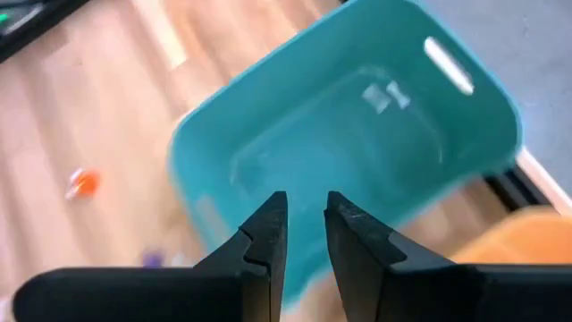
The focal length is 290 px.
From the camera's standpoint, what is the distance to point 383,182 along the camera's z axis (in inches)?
9.72

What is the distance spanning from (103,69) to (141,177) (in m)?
0.14

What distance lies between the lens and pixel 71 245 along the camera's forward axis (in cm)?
29.5

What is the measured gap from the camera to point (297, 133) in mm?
268

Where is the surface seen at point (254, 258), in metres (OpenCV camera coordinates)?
(-0.006, 0.021, 0.061)

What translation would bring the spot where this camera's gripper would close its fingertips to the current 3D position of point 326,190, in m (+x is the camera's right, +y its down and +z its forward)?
(0.027, 0.009, 0.146)

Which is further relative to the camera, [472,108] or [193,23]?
[193,23]

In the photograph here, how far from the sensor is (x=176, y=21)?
32.3 centimetres

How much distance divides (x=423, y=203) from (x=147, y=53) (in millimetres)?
314

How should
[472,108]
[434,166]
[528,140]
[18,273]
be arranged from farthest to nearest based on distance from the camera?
[528,140]
[18,273]
[434,166]
[472,108]

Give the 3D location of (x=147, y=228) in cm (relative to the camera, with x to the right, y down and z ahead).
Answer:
(-13.4, 6.8, 28.3)

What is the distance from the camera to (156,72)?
31.5 centimetres

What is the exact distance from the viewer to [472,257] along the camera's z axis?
16.0 cm

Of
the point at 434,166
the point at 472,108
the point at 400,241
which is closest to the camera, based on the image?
the point at 400,241

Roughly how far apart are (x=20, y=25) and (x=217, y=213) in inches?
13.77

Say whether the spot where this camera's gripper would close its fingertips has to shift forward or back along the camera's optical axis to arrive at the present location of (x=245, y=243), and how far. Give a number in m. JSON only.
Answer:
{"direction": "back", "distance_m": 0.043}

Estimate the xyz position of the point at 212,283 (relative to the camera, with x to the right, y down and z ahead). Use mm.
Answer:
(-8, 15, 34)

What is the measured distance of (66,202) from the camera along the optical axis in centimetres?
30.6

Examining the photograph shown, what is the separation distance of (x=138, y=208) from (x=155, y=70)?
0.491 ft

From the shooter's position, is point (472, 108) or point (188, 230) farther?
point (188, 230)

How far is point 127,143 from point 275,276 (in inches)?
11.48

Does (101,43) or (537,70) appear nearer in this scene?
(101,43)

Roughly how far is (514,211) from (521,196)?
15mm

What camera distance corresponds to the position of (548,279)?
0.04m

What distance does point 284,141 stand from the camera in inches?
10.58

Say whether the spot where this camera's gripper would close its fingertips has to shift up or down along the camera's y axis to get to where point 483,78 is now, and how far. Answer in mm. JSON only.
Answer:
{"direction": "up", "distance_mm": 69}

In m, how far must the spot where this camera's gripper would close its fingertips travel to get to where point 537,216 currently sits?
0.14
